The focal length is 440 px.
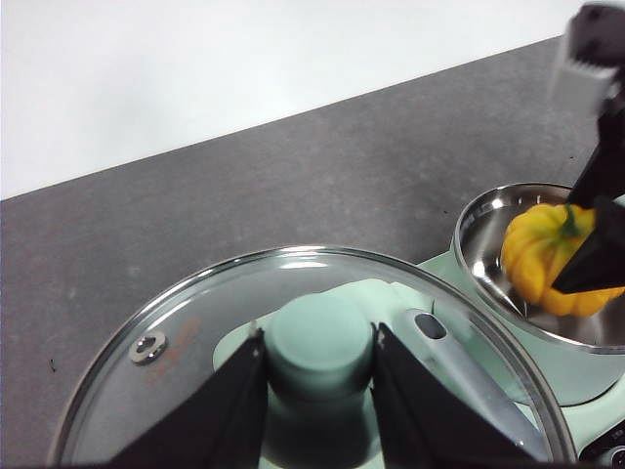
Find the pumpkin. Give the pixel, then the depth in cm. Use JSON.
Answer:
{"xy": [547, 256], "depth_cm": 30.5}

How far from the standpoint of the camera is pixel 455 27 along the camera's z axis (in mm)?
748

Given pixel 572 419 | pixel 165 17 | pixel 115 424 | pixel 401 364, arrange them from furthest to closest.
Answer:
1. pixel 165 17
2. pixel 572 419
3. pixel 115 424
4. pixel 401 364

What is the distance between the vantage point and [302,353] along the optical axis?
107 millimetres

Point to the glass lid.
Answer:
(177, 362)

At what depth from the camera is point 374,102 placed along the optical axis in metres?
0.73

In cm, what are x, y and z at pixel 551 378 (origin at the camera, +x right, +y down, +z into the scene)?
(15.9, 9.9, 30.7)

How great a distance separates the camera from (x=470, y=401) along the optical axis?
15.6 centimetres

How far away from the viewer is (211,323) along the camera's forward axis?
171 mm

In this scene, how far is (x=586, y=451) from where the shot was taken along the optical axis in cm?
31.0

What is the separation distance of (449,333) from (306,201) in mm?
405

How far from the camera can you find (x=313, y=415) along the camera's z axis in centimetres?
11.1

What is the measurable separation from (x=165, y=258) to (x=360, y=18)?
445mm

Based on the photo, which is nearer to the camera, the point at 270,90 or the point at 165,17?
the point at 165,17

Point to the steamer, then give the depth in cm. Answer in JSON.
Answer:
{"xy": [479, 209], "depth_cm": 35.4}

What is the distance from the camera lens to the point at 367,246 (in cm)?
51.8

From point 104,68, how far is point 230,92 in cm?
16.3

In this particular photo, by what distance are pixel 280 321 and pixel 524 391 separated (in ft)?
0.32

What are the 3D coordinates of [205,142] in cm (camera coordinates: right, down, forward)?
(-16.9, -13.7, 65.6)

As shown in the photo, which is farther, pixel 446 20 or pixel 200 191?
pixel 446 20
